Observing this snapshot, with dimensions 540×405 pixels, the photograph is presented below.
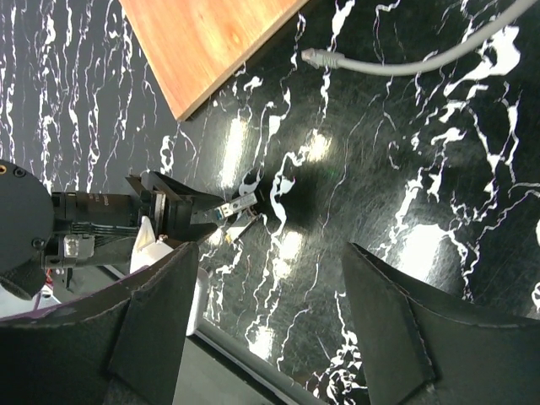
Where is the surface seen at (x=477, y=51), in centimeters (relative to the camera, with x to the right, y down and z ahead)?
(14.8, -11.2, 23.6)

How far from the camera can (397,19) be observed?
0.261 metres

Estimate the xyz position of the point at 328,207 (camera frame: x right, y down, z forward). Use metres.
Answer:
(0.052, 0.002, 0.312)

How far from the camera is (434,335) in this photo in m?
0.064

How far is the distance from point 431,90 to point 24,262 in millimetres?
307

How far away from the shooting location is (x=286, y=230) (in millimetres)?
339

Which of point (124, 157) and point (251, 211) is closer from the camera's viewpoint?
point (251, 211)

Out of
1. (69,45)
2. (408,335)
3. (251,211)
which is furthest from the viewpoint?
(69,45)

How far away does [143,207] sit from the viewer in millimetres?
237

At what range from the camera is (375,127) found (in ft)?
0.920

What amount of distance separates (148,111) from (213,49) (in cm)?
13.4

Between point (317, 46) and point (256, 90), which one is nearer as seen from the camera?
point (317, 46)

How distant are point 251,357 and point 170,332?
1.019 ft

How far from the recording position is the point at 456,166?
25.3cm

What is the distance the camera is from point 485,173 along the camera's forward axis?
0.799 ft

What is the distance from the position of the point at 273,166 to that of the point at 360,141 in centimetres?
9.2

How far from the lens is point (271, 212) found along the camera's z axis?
1.136ft
